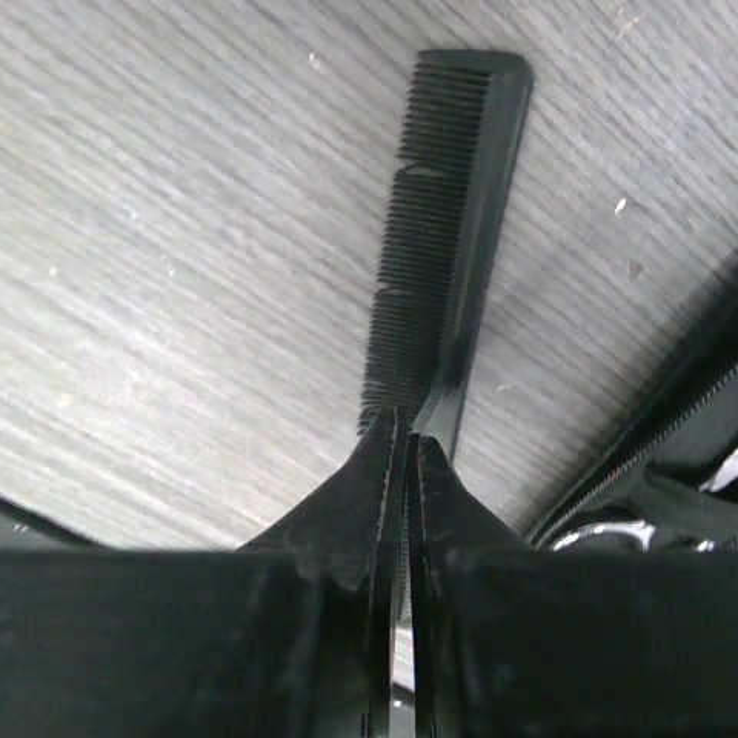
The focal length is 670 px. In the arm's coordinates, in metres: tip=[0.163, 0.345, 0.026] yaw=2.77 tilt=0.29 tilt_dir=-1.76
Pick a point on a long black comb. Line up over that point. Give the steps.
Long black comb: pixel (469, 85)
Spot straight below the gripper: (412, 411)
Offset right in the image ≈ 0.011 m
Offset up in the image ≈ 0.074 m
Image right, in the arm's axes = (cos(yaw), sin(yaw)) = (cos(2.77), sin(2.77)) = (-0.932, 0.363)
Image up, in the arm's axes = (-sin(yaw), cos(yaw)) = (-0.363, -0.932)
Move = offset right × image right + offset up × image up = 0.011 × (-0.932, 0.363) + 0.074 × (-0.363, -0.932) = (-0.037, -0.065) m
Goal = tip + move = (0.163, 0.345) + (-0.037, -0.065) = (0.126, 0.280) m
Distance to move = √((-0.037)² + (-0.065)²) = 0.075 m
Lined up before the move (within 0.02 m)? 0.075 ≥ 0.02, so no
